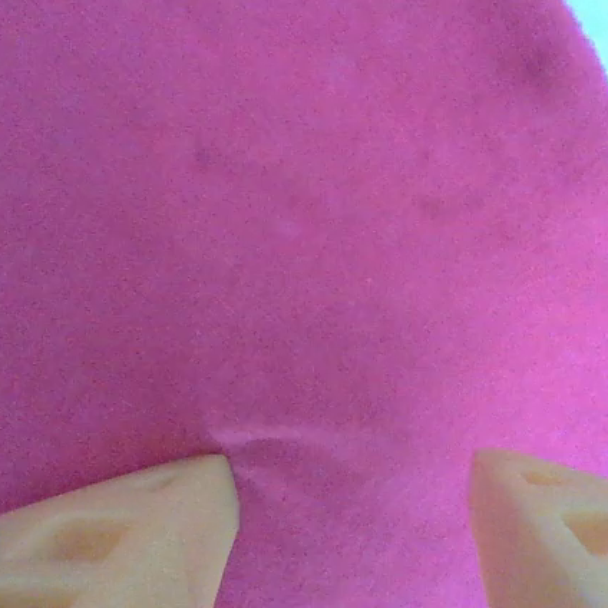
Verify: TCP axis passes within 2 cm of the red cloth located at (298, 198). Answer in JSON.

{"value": false}

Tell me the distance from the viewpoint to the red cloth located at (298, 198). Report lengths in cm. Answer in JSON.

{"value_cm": 9.3}

